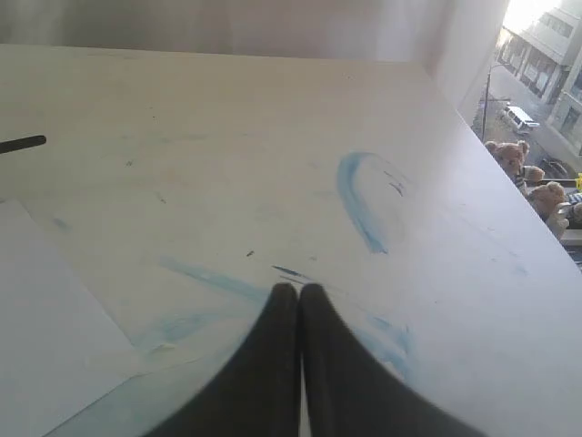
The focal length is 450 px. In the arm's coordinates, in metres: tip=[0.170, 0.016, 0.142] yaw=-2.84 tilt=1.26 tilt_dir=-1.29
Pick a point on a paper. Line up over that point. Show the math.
Paper: pixel (45, 337)
Spot straight below the gripper: below the image
Error right in the image ≈ -0.135 m
Error up in the image ≈ 0.090 m
Image right, in the arm's axes = (cos(yaw), sin(yaw)) = (cos(-2.84), sin(-2.84)) = (-0.955, -0.297)
Image up, in the arm's axes = (-sin(yaw), cos(yaw)) = (0.297, -0.955)
Move = error right * image right + error up * image up = -0.135 * (-0.955, -0.297) + 0.090 * (0.297, -0.955) = (0.156, -0.046) m
Goal = tip + move = (0.170, 0.016) + (0.156, -0.046) = (0.326, -0.030) m
Length of the move = sqrt(0.156^2 + (-0.046)^2) = 0.163 m
Lined up already (within 0.02 m)? 0.163 >= 0.02, so no
